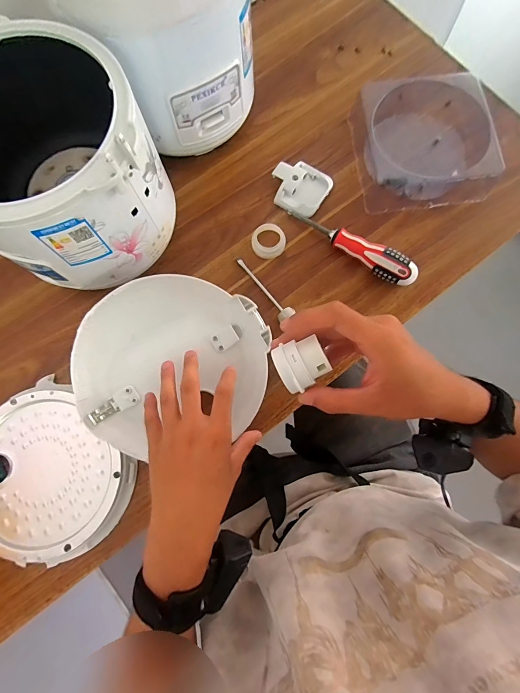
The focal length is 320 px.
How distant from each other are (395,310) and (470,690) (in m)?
0.347

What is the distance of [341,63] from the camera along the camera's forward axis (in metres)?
0.511

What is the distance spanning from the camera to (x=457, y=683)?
0.177 meters

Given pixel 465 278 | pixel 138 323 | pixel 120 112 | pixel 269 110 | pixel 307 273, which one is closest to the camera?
pixel 120 112

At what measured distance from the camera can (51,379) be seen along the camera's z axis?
40.6cm

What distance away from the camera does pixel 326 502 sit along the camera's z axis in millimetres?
394

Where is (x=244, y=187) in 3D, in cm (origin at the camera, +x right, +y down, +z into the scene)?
(-2.3, -23.0, 46.5)

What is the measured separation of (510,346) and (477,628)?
1416mm

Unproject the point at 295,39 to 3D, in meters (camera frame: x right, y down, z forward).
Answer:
(0.057, -0.494, 0.517)

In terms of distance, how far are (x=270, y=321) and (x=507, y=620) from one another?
1.068ft

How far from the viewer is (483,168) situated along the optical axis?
441mm

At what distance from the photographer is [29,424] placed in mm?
385

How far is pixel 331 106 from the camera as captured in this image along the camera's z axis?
48.9cm

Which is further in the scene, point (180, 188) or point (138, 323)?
point (180, 188)

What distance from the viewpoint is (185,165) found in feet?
1.534

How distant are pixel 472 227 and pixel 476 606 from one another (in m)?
0.438

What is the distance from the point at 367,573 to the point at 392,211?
0.431 metres

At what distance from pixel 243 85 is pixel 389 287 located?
12.50 inches

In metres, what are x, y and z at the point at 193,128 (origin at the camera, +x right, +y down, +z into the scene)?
(-0.084, -0.275, 0.405)

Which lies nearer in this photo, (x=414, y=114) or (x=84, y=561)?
(x=84, y=561)

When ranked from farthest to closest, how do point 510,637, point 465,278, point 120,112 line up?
point 465,278 > point 120,112 > point 510,637

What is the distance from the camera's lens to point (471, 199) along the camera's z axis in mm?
457

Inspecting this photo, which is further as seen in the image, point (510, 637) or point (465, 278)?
point (465, 278)
